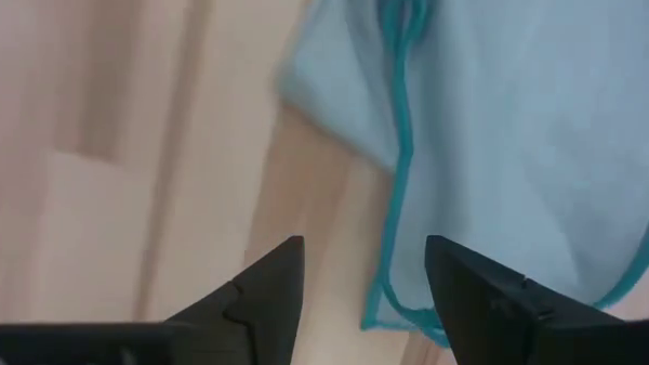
<question>Camera distance of the spot at (421, 13), in centimetres? Roughly is fine. Digits only.</question>
<answer>15</answer>
<question>How far apart, point to point, are the spot at (421, 13) and the towel at (527, 131), in centimetres? Roughly is fine. Digits only.</question>
<answer>7</answer>
<question>What's the distance from my viewpoint to the towel at (527, 131), in centimetres? Roughly is fine. Digits only.</question>
<answer>16</answer>
<question>I want to know how far the spot at (375, 185) is from the camera. Report lengths in centimetres. Roughly is fine. Digits only.</question>
<answer>16</answer>
<question>Depth to the spot at (71, 207), please. Report lengths in centimetres. Roughly is fine. Digits only.</question>
<answer>15</answer>
